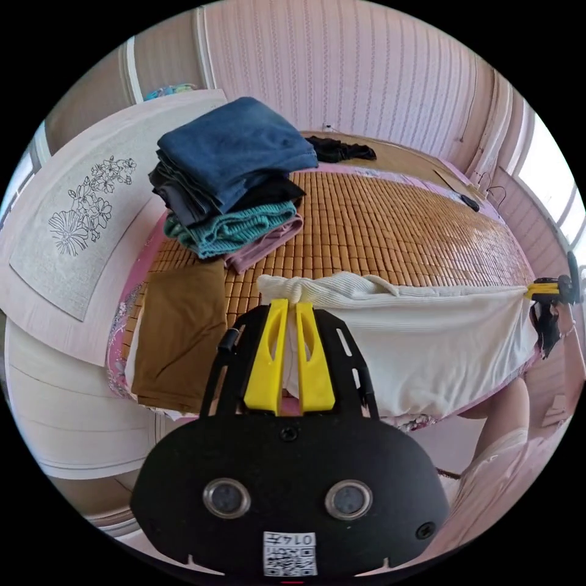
Going by depth from the camera, is point [342, 249] the nearer one relative to point [187, 312]? Write 1 for yes and 0 for no. 0
So is point [175, 180] further from the camera than 4 inches, would you say? Write 1 for yes and 0 for no. 1
Based on this photo, what's the distance between point [436, 215] and point [326, 213] in inches? Reply in plain English. The distance separating point [436, 215] and point [326, 213] is roughly 19.8 inches.
What distance is point [328, 176] from the camera at in inches? Reply in plain English. Relative to the camera, point [328, 176] sits at a depth of 24.6 inches.
Depth estimate for point [436, 215], please. I need it in inches. Reply in plain English. Along the camera's viewing axis, point [436, 215] is 20.6 inches out.
